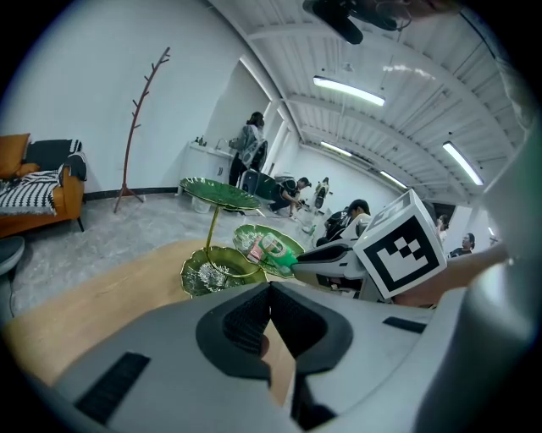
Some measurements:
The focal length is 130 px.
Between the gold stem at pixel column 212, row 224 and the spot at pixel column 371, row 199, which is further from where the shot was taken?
spot at pixel column 371, row 199
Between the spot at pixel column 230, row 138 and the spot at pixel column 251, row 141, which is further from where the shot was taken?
spot at pixel column 230, row 138
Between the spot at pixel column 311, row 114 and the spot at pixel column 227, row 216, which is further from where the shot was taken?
spot at pixel column 311, row 114
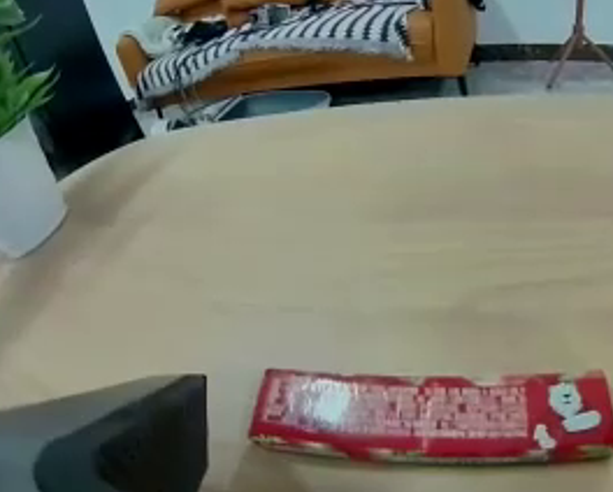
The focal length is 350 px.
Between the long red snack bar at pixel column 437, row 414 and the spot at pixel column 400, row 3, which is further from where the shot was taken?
spot at pixel column 400, row 3
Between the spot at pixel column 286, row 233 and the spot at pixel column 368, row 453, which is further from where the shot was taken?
spot at pixel column 286, row 233
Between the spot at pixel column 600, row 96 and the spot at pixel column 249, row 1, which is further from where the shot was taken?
spot at pixel column 249, row 1
